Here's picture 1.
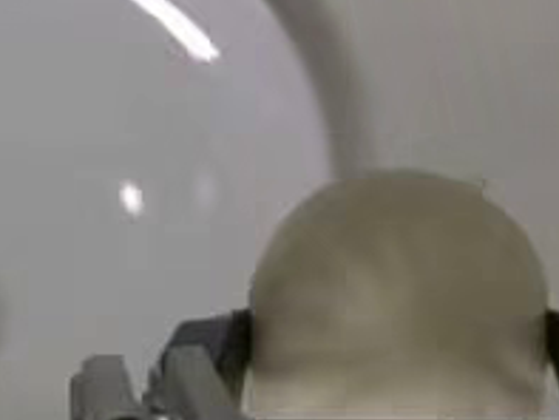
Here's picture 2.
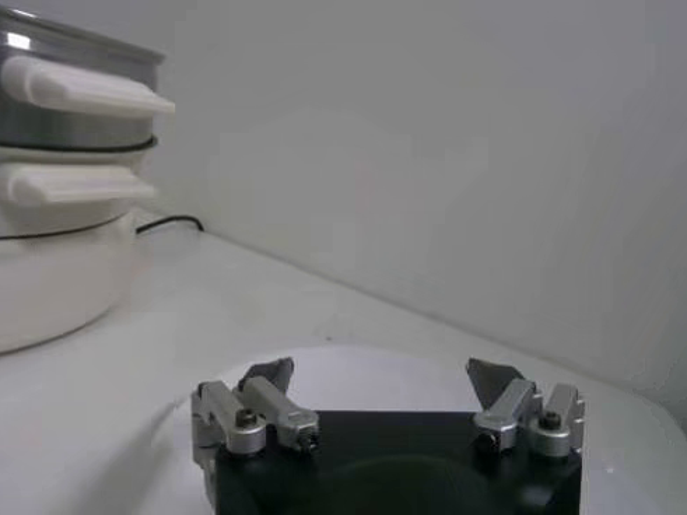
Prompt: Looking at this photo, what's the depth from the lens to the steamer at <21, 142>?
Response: 27.3cm.

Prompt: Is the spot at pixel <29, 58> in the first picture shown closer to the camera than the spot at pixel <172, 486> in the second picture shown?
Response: No.

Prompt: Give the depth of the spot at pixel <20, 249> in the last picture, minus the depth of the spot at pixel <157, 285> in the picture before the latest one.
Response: -18.8cm.

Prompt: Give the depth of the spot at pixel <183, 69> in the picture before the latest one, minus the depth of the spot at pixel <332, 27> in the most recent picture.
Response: -10.9cm.

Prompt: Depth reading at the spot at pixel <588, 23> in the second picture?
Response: 45.8cm.

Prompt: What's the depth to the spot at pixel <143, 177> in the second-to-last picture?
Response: 46.8cm.

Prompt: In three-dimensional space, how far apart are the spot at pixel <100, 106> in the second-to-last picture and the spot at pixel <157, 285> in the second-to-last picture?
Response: 9.7cm.

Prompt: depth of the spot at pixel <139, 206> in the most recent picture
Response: 71.3cm.

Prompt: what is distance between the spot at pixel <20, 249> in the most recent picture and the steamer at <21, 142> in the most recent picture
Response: 7.0cm.

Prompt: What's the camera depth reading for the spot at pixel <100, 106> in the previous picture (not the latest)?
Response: 45.4cm.

